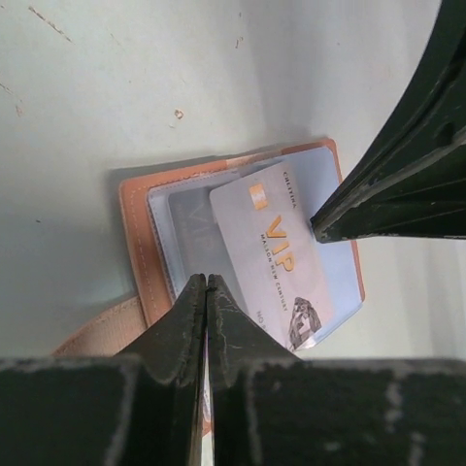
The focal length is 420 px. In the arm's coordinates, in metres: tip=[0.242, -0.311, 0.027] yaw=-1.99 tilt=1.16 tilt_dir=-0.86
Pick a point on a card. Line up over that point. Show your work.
Card: at (261, 217)
Spot straight below the gripper: (167, 283)
Error right in the image: about 0.046 m
Error up in the image: about 0.029 m
Image right, in the arm's axes = (cos(yaw), sin(yaw)) = (cos(-1.99), sin(-1.99)) = (-0.407, -0.913)
Image up, in the arm's axes = (-sin(yaw), cos(yaw)) = (0.913, -0.407)
Move = error right * image right + error up * image up = 0.046 * (-0.407, -0.913) + 0.029 * (0.913, -0.407) = (0.008, -0.054) m
New position = tip + move = (0.242, -0.311) + (0.008, -0.054) = (0.250, -0.365) m
Length of the move = sqrt(0.008^2 + (-0.054)^2) = 0.055 m
Lined up before the move (within 0.02 m)? 0.055 >= 0.02, so no
